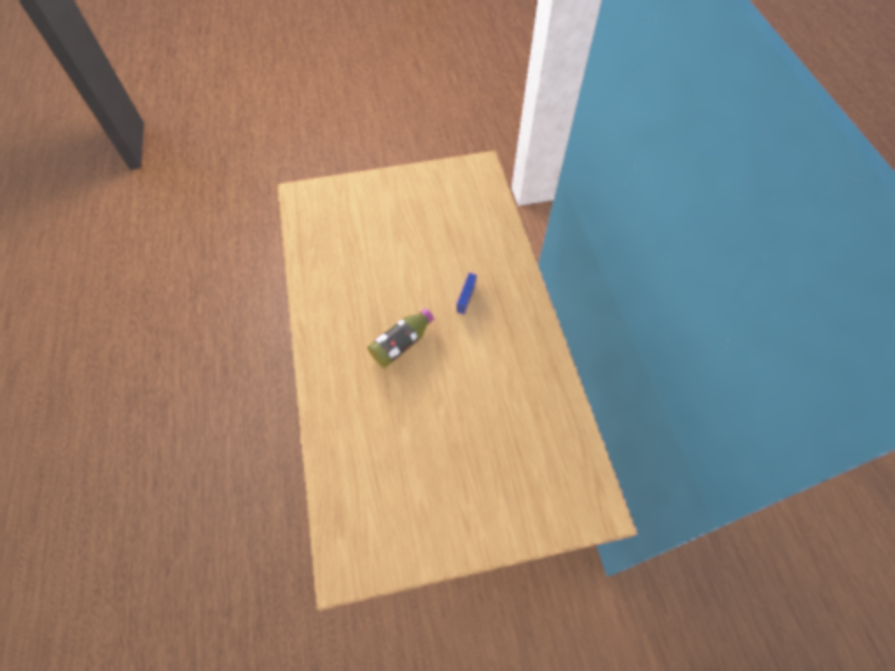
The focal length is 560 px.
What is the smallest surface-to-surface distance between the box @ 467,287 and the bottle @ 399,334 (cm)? around 5 centimeters
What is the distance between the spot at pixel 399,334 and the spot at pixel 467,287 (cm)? around 18 centimeters
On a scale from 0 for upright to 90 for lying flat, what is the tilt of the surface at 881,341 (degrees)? around 0 deg
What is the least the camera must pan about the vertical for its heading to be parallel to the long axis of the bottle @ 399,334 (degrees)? around 46 deg
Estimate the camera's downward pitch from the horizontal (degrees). around 61 deg
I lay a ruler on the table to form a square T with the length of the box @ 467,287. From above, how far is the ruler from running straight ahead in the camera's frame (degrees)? around 71 deg
